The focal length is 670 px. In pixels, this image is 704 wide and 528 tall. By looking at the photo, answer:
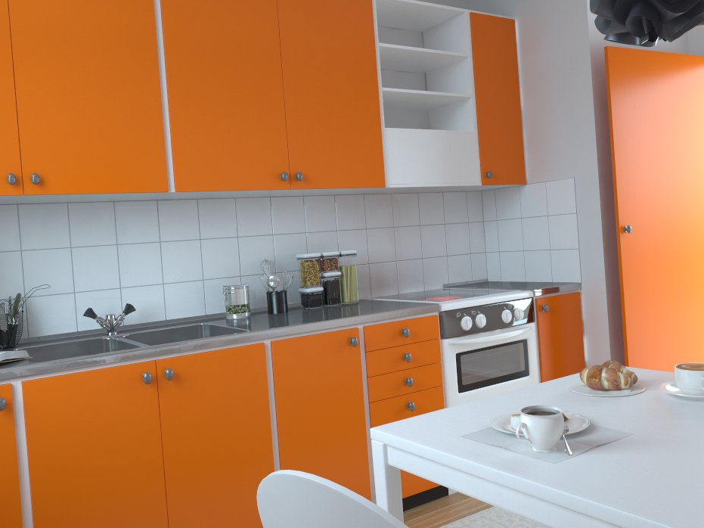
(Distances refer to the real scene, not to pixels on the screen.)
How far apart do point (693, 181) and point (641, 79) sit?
64 centimetres

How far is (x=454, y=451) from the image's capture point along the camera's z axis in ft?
4.06

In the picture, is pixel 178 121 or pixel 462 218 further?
pixel 462 218

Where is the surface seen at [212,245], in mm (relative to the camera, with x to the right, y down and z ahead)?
(-644, -86, 3091)

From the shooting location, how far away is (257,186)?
2826 mm

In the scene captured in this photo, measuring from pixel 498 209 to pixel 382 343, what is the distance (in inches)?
59.9

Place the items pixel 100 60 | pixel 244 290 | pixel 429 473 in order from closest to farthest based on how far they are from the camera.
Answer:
1. pixel 429 473
2. pixel 100 60
3. pixel 244 290

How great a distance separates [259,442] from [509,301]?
1.41 m

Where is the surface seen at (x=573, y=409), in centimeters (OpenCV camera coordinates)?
(48, 31, 146)

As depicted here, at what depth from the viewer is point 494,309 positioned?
3154 millimetres

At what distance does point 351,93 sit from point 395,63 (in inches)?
23.0

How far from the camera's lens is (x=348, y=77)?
10.1 ft

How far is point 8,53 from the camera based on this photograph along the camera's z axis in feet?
7.53

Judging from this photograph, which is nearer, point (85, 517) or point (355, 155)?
point (85, 517)

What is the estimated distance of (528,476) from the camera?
1.09m

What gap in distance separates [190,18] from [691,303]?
2.86m

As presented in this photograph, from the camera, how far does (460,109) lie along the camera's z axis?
11.9ft

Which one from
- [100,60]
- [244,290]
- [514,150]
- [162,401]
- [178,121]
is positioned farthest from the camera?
[514,150]

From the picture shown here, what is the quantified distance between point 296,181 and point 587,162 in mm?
1539

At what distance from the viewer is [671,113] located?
350 centimetres

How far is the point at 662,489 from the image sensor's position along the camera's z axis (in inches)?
39.4

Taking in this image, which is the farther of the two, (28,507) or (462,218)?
(462,218)

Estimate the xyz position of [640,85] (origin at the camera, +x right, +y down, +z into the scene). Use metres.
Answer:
(1.46, -0.90, 3.38)
